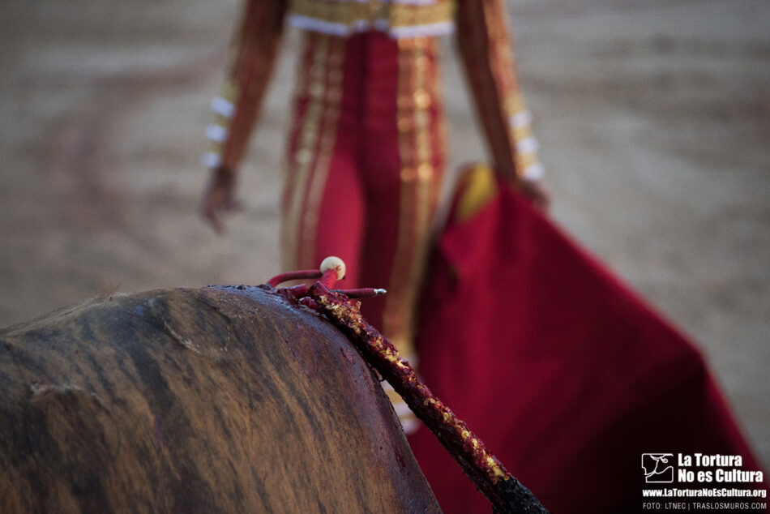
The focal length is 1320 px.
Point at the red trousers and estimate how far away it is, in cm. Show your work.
Pixel: (365, 168)
Edges: (363, 34), (404, 355)
Span in the image = sqrt((404 - 363)^2 + (355 - 34)^2) = 324 px
True span: about 70.6 cm
Depth = focal length * true span / span in the image = 1320 * 70.6 / 324 = 287.6 cm
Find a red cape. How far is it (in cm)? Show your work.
Pixel: (556, 366)
Edges: (437, 246), (738, 499)
Span in the image = sqrt((738 - 437)^2 + (499 - 246)^2) = 393 px
True span: about 80.6 cm
Depth = focal length * true span / span in the image = 1320 * 80.6 / 393 = 270.7 cm
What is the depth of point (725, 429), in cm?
251.0
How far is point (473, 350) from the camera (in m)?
2.77
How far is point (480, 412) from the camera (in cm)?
267.1
